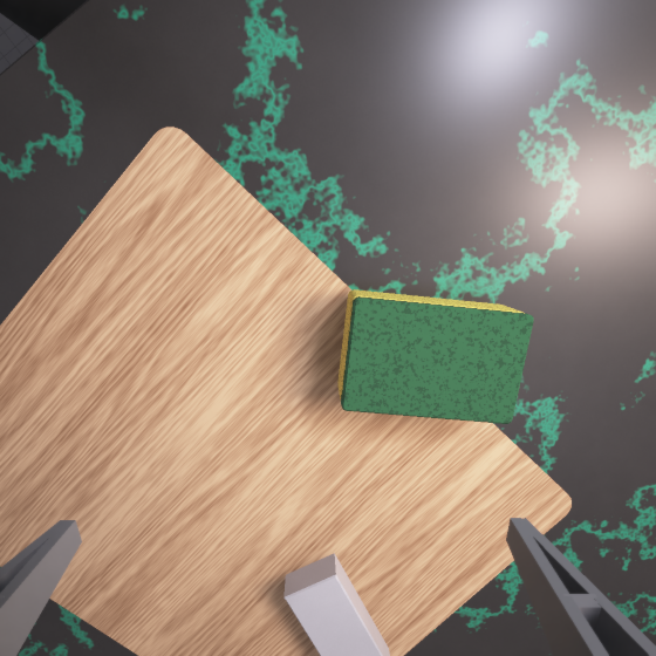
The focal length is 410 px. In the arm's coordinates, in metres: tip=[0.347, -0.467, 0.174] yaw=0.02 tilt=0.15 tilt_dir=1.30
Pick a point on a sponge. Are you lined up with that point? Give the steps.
Sponge: pixel (432, 357)
Spot straight below the gripper: (303, 366)
Gap right in the image ≈ 0.064 m
Gap up in the image ≈ 0.014 m
Image right, in the arm's axes = (cos(yaw), sin(yaw)) = (cos(0.02), sin(0.02)) = (1.000, 0.020)
Image up, in the arm's axes = (-sin(yaw), cos(yaw)) = (-0.020, 1.000)
Move = gap right × image right + gap up × image up = 0.064 × (1.000, 0.020) + 0.014 × (-0.020, 1.000) = (0.064, 0.015) m
Target = tip + move = (0.347, -0.467) + (0.064, 0.015) = (0.411, -0.452) m
Length of the move = √(0.064² + 0.015²) = 0.066 m
Lined up (within 0.02 m)? 0.066 ≥ 0.02, so no
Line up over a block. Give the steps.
Block: pixel (332, 610)
Spot straight below the gripper: (303, 366)
Gap right in the image ≈ 0.015 m
Gap up in the image ≈ -0.147 m
Image right, in the arm's axes = (cos(yaw), sin(yaw)) = (cos(0.02), sin(0.02)) = (1.000, 0.020)
Image up, in the arm's axes = (-sin(yaw), cos(yaw)) = (-0.020, 1.000)
Move = gap right × image right + gap up × image up = 0.015 × (1.000, 0.020) + (-0.147) × (-0.020, 1.000) = (0.018, -0.147) m
Target = tip + move = (0.347, -0.467) + (0.018, -0.147) = (0.365, -0.614) m
Length of the move = √(0.018² + (-0.147)²) = 0.148 m
Lined up before moving (within 0.02 m)? 0.148 ≥ 0.02, so no
